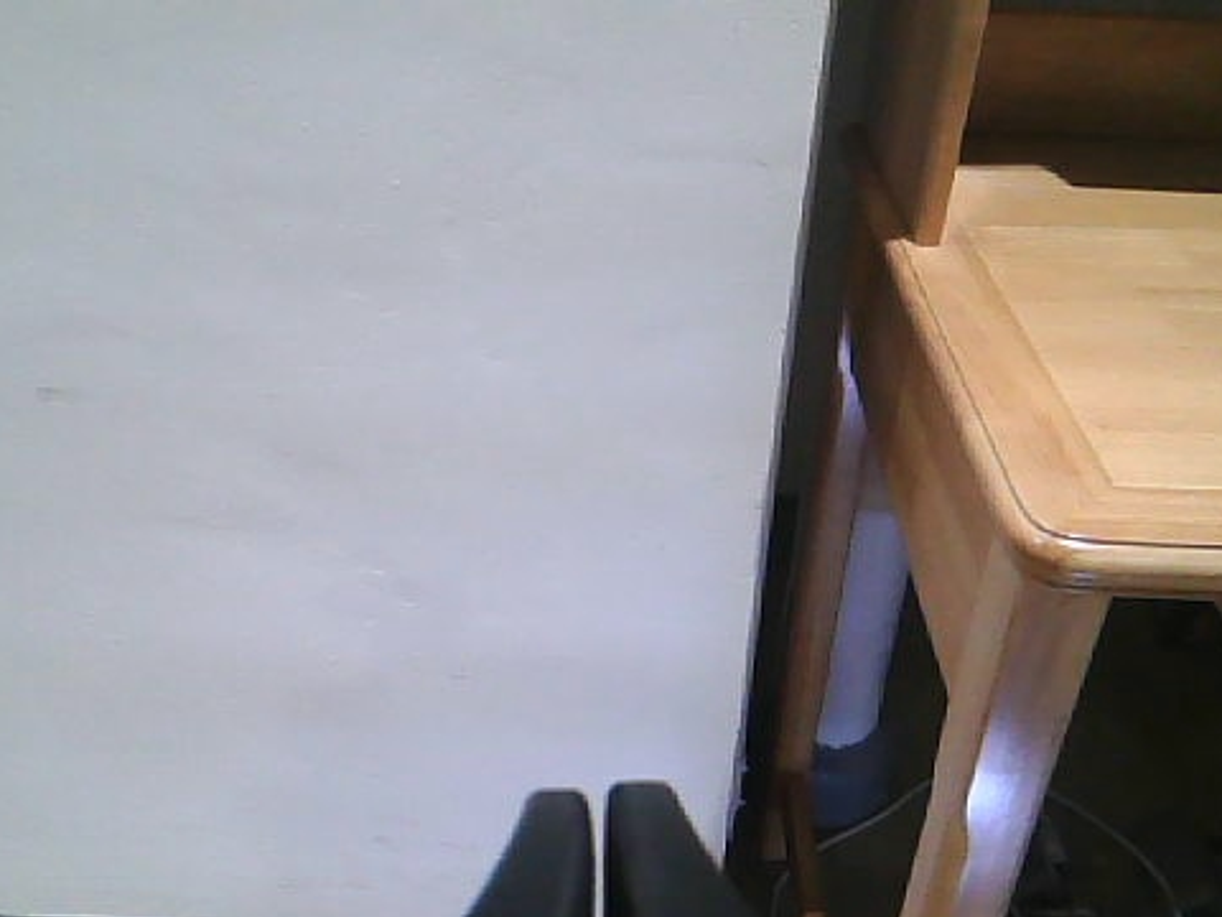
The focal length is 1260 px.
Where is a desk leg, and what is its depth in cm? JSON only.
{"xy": [1034, 635], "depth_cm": 53.2}
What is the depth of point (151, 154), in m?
0.703
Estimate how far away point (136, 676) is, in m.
0.932
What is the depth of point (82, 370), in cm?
78.5
